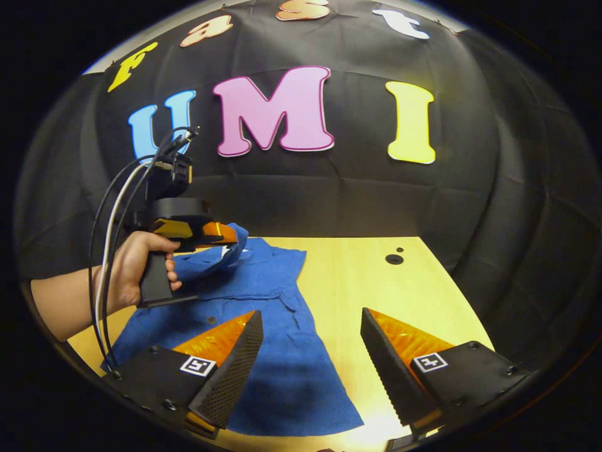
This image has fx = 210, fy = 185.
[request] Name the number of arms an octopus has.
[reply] Eight arms.
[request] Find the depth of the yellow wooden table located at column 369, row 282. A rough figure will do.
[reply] It's 452mm away.
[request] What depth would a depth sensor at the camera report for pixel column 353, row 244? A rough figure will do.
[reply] 644mm.
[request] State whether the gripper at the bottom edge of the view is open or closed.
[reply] The gripper is open, with a wide gap between its two jaws.
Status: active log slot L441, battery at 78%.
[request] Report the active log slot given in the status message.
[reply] The active log slot is L441.
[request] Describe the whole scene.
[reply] A blue garment lies on a light yellow wooden table in front of a black cloth backdrop decorated with colourful letters. On the left, a hand holds a black handheld gripper with cables, which is lifting part of the garment. Two black and orange jaws reach in from the bottom of the view.
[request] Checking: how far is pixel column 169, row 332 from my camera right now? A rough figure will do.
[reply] The depth is 281mm.
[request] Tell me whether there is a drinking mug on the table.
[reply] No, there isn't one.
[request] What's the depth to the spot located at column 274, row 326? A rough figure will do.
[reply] Estimated at 326mm.
